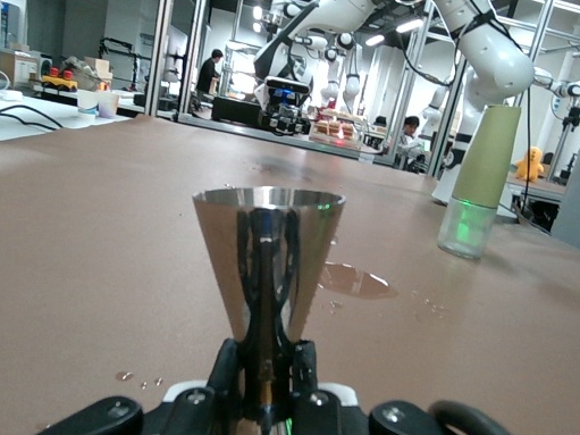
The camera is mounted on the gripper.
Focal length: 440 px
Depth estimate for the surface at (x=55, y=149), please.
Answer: 80.6cm
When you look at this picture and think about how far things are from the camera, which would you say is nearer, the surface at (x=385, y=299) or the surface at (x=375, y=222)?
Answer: the surface at (x=385, y=299)
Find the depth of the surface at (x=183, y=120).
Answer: 226.5cm
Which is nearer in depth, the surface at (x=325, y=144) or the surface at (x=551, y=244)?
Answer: the surface at (x=551, y=244)
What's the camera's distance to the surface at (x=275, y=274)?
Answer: 11.7cm
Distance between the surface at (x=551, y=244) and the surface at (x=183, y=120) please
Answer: 182.8cm
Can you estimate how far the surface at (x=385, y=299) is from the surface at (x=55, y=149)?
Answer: 67.1cm
